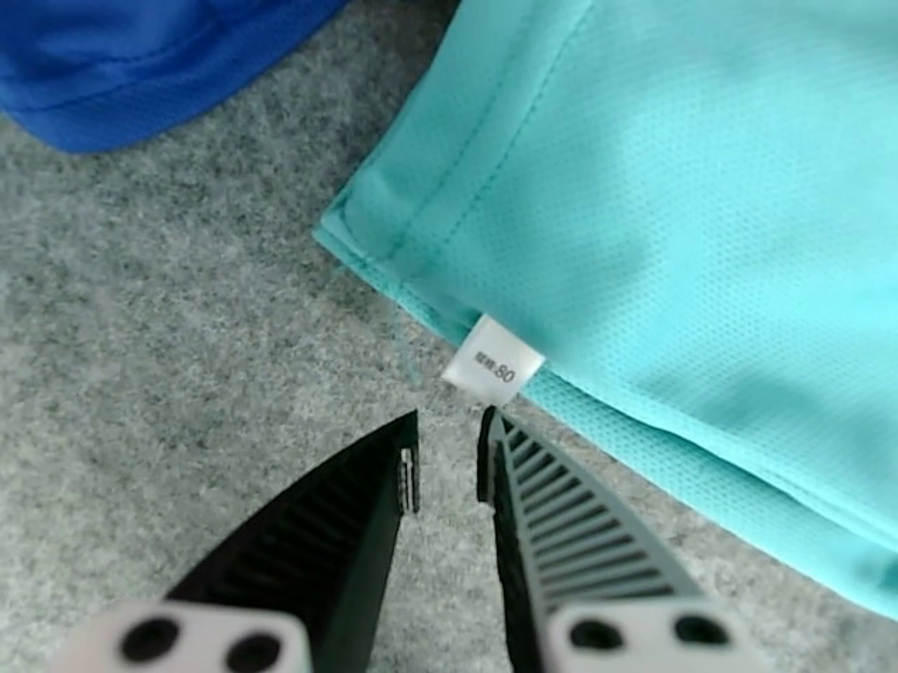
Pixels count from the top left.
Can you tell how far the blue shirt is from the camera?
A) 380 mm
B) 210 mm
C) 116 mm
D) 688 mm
C)
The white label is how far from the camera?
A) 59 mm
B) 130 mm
B)
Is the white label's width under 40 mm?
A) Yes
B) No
A)
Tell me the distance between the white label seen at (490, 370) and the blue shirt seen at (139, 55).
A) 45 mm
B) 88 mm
B)
